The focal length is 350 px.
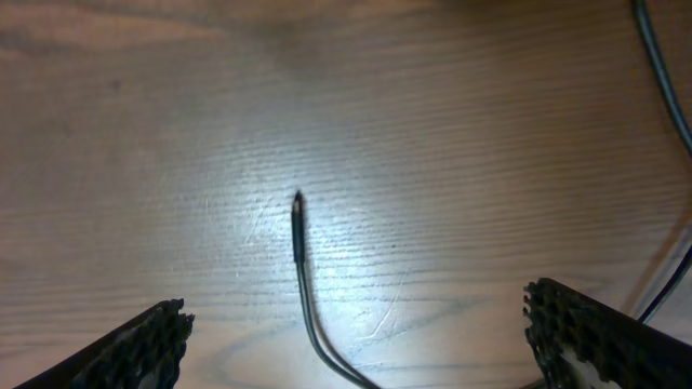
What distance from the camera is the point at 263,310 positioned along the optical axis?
230mm

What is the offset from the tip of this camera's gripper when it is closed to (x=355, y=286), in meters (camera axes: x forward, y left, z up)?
(0.130, -0.008, -0.026)

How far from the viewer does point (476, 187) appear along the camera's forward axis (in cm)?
20.0

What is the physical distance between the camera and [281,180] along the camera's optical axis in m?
0.194

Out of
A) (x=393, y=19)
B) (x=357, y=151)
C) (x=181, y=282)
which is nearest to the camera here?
(x=393, y=19)

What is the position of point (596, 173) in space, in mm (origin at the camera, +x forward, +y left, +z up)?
(200, -146, 11)

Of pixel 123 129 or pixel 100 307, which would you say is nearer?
pixel 123 129

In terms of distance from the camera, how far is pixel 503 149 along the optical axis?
0.630ft

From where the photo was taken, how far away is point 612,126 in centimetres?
18.9

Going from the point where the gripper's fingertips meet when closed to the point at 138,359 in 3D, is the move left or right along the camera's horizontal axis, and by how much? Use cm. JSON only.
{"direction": "left", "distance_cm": 4.6}

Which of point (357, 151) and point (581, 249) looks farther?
point (581, 249)

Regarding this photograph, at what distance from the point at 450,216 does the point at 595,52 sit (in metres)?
0.110

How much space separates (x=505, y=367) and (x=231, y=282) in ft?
0.681

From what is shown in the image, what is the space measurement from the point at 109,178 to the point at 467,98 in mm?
196

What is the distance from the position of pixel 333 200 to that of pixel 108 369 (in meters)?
0.141

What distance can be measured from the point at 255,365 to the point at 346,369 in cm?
6.5

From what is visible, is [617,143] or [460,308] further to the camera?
[460,308]

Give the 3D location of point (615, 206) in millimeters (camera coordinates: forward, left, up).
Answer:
(209, -164, -9)

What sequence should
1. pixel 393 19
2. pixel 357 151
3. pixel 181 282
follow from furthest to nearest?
pixel 181 282 → pixel 357 151 → pixel 393 19

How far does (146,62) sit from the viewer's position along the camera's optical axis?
168 millimetres

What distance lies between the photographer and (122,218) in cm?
20.0

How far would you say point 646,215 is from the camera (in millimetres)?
212

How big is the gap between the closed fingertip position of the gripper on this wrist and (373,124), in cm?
11.5

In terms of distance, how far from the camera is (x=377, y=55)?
171 millimetres

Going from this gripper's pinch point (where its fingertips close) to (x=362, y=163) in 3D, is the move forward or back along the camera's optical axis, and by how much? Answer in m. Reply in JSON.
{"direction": "forward", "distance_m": 0.098}

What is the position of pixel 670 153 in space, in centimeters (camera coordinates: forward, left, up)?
(19.7, -18.5, 2.2)

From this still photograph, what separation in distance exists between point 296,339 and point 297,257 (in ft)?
0.230
